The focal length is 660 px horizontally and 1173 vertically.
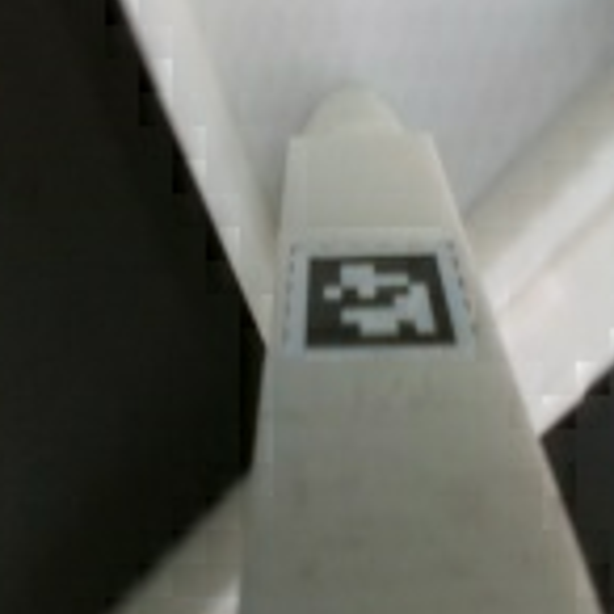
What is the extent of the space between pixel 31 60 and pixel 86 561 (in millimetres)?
81

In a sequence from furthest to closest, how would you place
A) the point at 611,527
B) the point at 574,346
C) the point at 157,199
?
the point at 611,527
the point at 157,199
the point at 574,346

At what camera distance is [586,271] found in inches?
6.01

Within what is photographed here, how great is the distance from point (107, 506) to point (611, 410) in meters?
0.15

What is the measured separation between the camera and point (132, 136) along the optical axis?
174 mm

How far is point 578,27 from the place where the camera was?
0.551 feet

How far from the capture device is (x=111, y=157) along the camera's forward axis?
0.17 m

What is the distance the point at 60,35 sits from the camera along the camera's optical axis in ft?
0.55

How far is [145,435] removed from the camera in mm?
190

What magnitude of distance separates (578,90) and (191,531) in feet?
0.42

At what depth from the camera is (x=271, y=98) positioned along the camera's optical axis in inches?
6.73

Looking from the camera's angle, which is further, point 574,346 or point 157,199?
point 157,199

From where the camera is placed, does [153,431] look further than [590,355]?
Yes

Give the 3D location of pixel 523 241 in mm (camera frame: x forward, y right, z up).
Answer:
(152, 51, 9)

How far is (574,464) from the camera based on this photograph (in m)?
0.19

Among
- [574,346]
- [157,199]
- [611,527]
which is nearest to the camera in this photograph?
[574,346]

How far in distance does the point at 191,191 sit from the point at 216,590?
2.31 inches

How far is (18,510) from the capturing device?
0.19 m

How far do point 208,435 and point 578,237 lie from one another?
104 mm

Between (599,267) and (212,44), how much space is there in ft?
0.32

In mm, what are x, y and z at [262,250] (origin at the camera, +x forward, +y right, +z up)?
(155, -10, 7)

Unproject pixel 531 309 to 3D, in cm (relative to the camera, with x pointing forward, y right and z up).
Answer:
(15.4, 5.3, 0.0)

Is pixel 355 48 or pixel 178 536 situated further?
pixel 178 536
